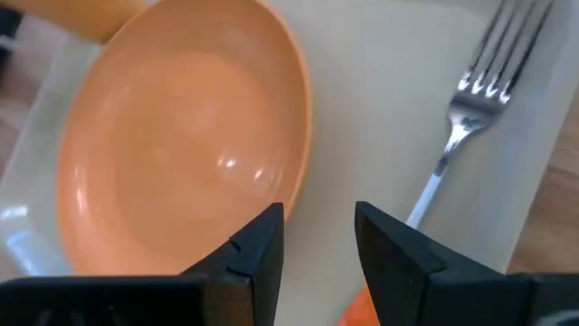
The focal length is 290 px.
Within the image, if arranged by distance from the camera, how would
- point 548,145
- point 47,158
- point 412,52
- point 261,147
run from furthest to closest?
point 47,158
point 261,147
point 412,52
point 548,145

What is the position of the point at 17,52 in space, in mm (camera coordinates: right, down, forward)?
(-407, -166, 430)

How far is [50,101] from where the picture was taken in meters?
0.333

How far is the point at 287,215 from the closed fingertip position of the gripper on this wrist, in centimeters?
5.6

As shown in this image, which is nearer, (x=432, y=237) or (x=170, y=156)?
(x=432, y=237)

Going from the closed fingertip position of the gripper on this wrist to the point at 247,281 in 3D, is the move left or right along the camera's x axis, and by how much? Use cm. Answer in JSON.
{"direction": "left", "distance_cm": 1.9}

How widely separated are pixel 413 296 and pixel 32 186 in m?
0.423

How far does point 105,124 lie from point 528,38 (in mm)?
327

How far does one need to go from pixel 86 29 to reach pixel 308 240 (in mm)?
264

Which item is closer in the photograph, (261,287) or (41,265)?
(261,287)

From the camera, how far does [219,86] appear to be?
243mm

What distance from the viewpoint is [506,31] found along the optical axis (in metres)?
0.163

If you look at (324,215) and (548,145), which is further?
(324,215)

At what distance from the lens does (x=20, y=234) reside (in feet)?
1.024

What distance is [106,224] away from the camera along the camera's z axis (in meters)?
0.250

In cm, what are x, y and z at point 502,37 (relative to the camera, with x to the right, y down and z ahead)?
(11.8, -7.1, 16.4)

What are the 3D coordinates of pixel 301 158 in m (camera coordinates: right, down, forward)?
(0.005, -0.004, 0.165)

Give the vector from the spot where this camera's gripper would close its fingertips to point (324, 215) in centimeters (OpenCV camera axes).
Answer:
(0.9, 1.5, 7.9)

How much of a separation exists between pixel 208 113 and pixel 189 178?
0.056m

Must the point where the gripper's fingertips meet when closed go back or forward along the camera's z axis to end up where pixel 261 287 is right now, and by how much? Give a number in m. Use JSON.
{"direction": "back", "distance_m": 0.045}

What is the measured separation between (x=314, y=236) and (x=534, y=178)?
0.386 feet

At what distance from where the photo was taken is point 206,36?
0.249 m

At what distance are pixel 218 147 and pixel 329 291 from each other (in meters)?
0.132

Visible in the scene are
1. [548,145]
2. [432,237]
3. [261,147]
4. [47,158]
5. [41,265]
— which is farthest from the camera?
[47,158]

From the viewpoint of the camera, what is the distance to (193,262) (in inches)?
8.36

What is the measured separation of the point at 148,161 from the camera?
0.258m

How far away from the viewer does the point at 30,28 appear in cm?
42.8
